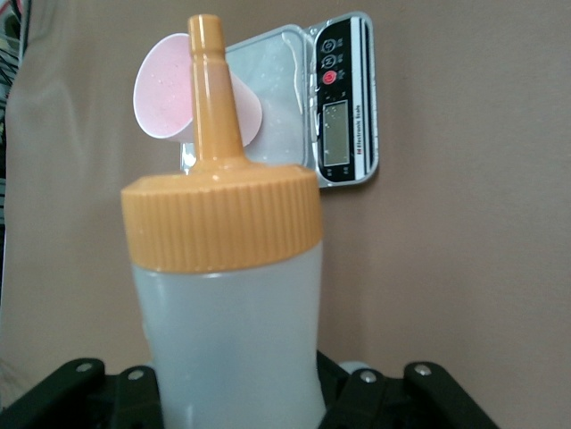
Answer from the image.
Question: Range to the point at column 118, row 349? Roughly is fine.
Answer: 44 cm.

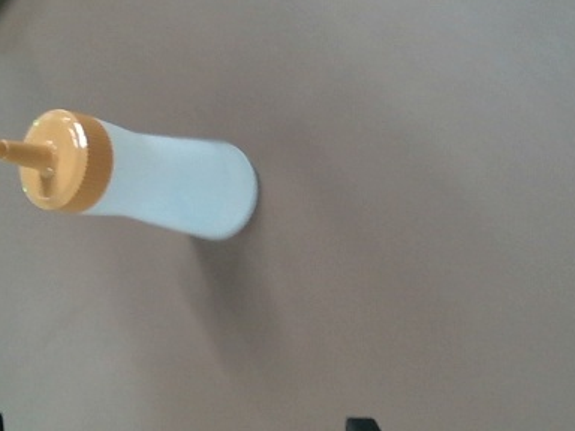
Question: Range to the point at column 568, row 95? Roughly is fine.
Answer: 32 cm.

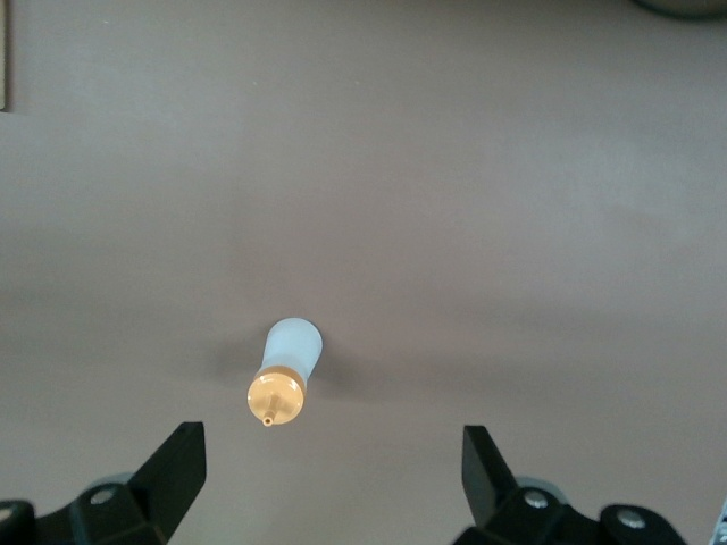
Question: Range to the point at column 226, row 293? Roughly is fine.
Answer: 55 cm.

